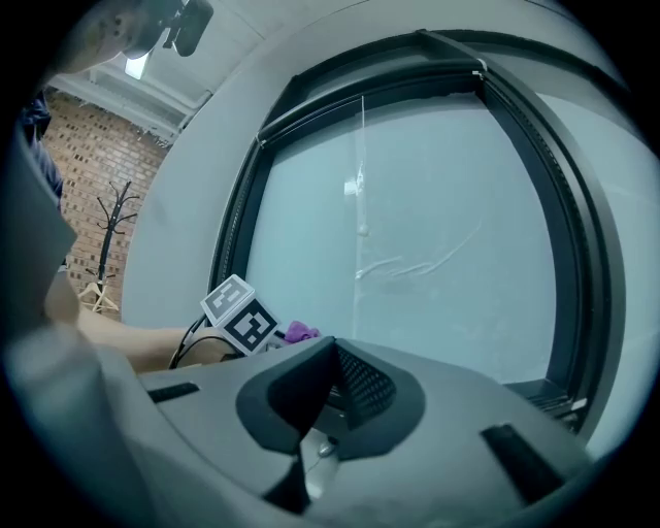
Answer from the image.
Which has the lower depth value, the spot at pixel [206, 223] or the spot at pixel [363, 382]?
the spot at pixel [363, 382]
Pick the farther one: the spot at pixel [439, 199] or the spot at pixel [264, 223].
the spot at pixel [264, 223]
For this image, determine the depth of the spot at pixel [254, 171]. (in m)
0.508 meters
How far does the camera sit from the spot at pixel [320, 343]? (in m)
0.094 meters
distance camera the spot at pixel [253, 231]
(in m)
0.516 meters
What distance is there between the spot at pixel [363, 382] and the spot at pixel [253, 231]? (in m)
0.561 meters
